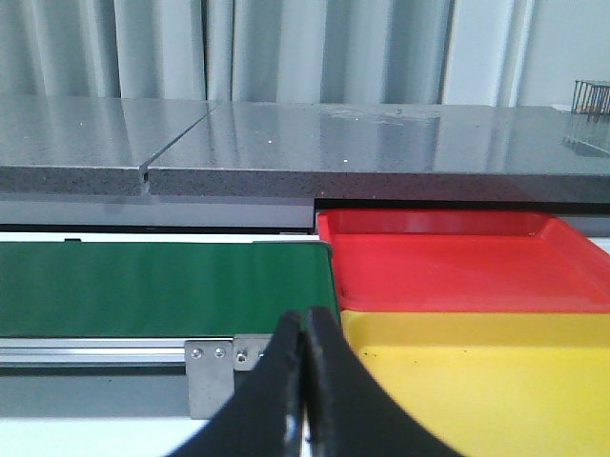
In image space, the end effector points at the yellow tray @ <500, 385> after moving down.
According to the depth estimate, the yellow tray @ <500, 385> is 37.8 cm from the camera.
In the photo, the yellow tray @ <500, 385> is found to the right of the gripper.
